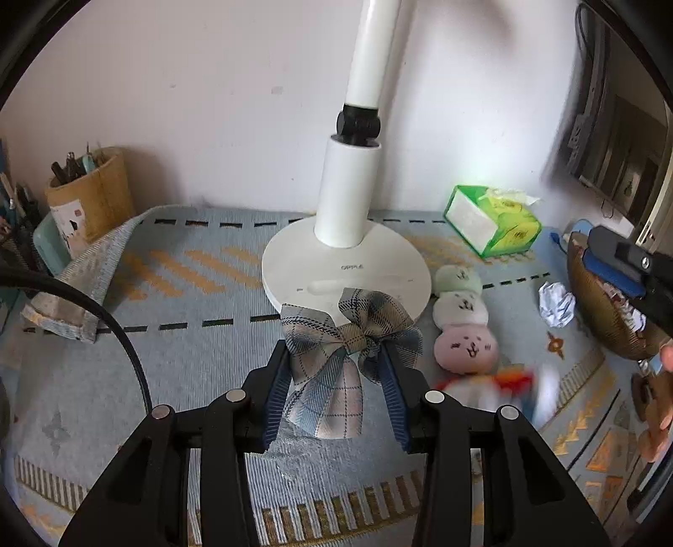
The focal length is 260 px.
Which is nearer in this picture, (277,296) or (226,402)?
(226,402)

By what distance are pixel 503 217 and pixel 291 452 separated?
33.0cm

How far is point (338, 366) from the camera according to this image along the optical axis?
10.4 cm

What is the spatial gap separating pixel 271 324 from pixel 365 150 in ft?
0.503

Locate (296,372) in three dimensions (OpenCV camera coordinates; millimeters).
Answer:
(-16, 40, 106)

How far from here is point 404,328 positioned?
0.120 meters

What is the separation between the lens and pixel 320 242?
9.76 inches

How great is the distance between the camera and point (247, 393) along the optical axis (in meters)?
0.077

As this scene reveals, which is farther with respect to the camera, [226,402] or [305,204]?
[305,204]

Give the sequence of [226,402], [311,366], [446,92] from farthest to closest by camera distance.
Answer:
[446,92]
[311,366]
[226,402]

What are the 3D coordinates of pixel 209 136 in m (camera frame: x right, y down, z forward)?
(-0.125, -0.145, 0.210)

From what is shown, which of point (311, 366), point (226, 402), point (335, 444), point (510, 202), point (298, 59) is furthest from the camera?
point (510, 202)

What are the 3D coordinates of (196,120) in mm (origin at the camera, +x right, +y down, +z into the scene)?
(-136, -158, 193)

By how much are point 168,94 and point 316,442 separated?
0.317 m

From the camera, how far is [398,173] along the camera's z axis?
0.981 feet

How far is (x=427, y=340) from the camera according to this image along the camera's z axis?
0.202m

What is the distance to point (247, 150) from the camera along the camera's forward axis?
9.22 inches

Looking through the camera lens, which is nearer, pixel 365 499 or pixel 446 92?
pixel 365 499

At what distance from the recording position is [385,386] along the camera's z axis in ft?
0.326

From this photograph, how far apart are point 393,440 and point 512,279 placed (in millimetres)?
261

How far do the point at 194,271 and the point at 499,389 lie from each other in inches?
10.61

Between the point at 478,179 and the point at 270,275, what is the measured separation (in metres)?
0.331

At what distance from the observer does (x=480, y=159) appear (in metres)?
0.301
